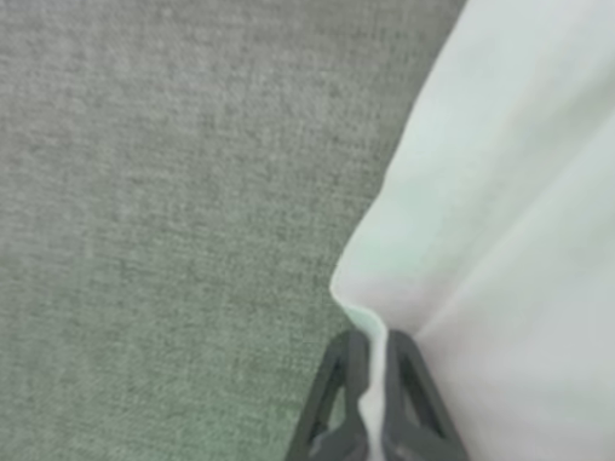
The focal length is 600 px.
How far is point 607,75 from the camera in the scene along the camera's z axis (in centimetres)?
10.3

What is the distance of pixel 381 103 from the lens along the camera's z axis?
0.12m

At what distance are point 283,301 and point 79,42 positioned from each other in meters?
0.07

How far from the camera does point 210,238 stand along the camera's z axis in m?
0.12

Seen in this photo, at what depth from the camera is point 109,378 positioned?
5.17 inches

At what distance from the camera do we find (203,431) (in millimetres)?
126

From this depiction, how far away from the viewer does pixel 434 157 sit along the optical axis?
0.10 metres

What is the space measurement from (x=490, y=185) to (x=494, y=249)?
0.037 feet

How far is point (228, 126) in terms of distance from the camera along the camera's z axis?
0.12 metres

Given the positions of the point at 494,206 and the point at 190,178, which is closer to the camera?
the point at 494,206

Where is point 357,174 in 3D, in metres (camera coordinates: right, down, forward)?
(0.010, -0.011, 0.117)

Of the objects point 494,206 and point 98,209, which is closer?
point 494,206

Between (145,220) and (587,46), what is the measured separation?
91 millimetres

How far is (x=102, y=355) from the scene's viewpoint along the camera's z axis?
0.431 ft

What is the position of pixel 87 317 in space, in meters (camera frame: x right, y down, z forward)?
(-0.046, 0.019, 0.132)

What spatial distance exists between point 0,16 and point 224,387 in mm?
93

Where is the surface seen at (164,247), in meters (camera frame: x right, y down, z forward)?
(-0.029, 0.004, 0.126)

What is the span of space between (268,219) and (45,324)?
0.06m

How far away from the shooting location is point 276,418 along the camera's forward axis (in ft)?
0.40
